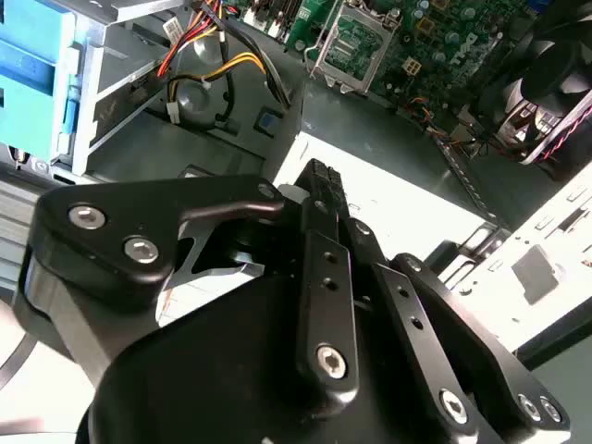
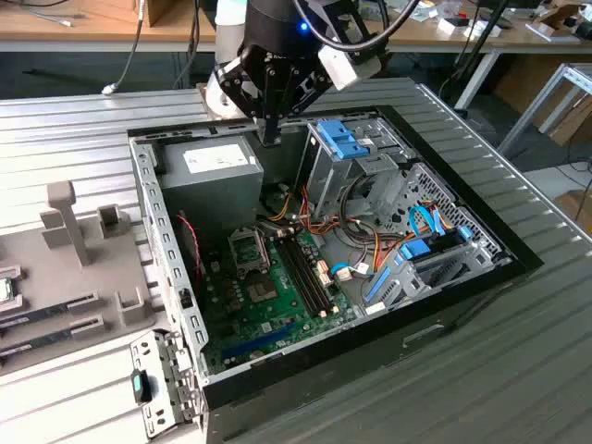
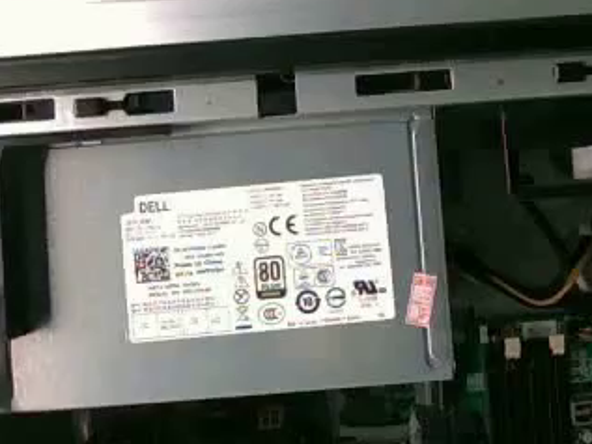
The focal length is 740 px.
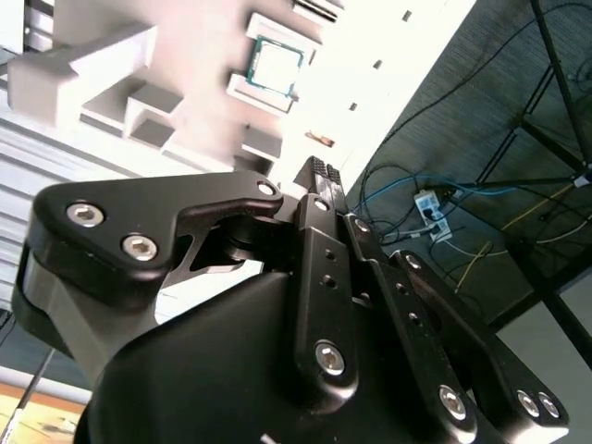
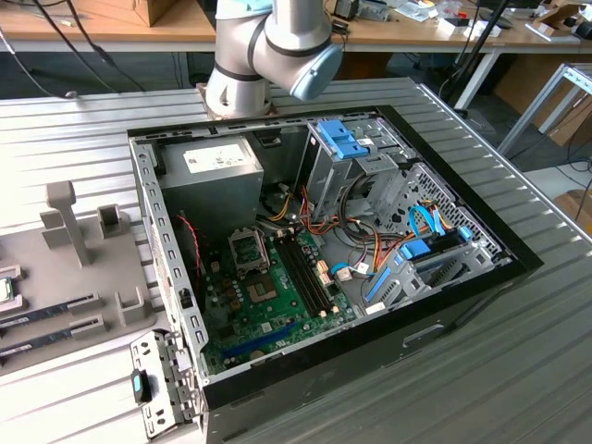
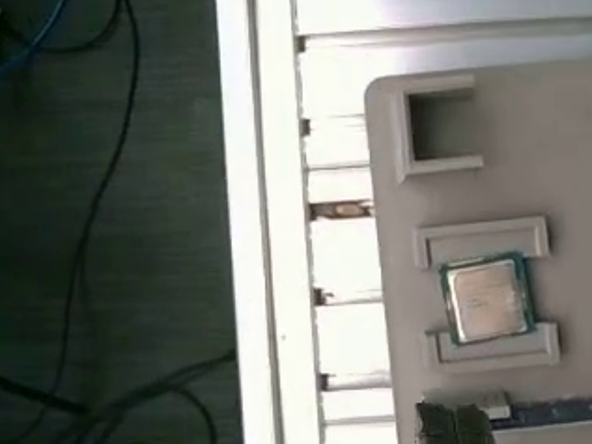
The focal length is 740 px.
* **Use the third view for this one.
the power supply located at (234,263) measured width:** 0.077 metres
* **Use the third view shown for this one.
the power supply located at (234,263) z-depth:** 0.215 metres
